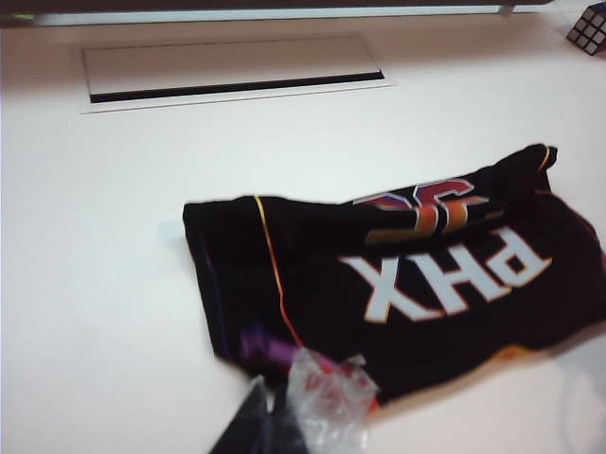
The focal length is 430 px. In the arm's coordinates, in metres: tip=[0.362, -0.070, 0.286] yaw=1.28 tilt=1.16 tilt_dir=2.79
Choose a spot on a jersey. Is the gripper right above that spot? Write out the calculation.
Jersey: at (423, 278)
Going straight down, the gripper lands: below the picture
Offset right in the picture: about 0.155 m
Offset up in the picture: about 0.189 m
Picture right, in the arm's axes = (cos(yaw), sin(yaw)) = (cos(1.28), sin(1.28)) = (0.287, 0.958)
Picture up, in the arm's axes = (-sin(yaw), cos(yaw)) = (-0.958, 0.287)
Move = offset right * picture right + offset up * picture up = 0.155 * (0.287, 0.958) + 0.189 * (-0.958, 0.287) = (-0.137, 0.203) m
Goal = tip + move = (0.362, -0.070) + (-0.137, 0.203) = (0.225, 0.133) m
Length of the move = sqrt((-0.137)^2 + 0.203^2) = 0.245 m
Lined up (within 0.02 m)? 0.245 >= 0.02, so no
